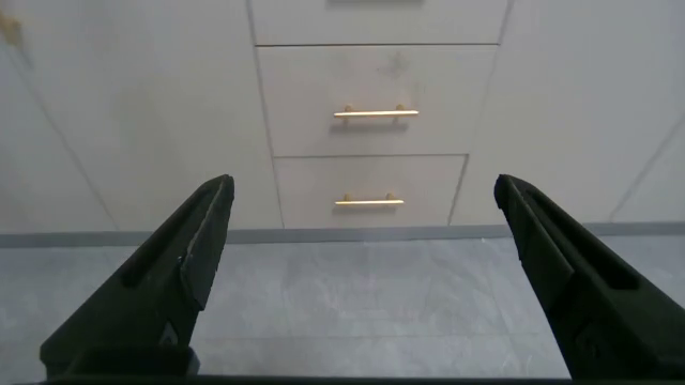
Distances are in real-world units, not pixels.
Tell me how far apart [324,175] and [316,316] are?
0.308 meters

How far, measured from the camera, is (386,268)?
0.854 meters

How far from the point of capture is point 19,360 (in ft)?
2.328

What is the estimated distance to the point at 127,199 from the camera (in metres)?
0.776

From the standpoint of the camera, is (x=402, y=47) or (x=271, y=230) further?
(x=271, y=230)

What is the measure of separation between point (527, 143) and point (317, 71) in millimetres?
456

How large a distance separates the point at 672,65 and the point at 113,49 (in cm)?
95.4

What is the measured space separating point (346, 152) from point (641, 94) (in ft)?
1.858

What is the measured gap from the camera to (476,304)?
0.786m

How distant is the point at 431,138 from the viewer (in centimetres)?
69.9

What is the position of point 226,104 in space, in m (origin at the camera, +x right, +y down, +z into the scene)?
(-0.207, -0.160, 0.629)

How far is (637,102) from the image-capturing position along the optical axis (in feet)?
2.167

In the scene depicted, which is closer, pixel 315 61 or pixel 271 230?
pixel 315 61

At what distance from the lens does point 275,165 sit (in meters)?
0.724

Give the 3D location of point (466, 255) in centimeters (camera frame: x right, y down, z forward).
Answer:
(31.6, 15.7, 88.2)

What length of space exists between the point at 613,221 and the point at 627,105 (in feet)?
1.217

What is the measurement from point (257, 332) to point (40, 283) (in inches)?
22.15

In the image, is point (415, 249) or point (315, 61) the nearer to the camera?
point (315, 61)

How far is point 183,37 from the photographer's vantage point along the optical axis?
551 mm

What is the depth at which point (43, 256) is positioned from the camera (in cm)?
90.0

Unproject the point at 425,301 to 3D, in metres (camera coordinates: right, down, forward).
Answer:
(0.191, 0.245, 0.791)
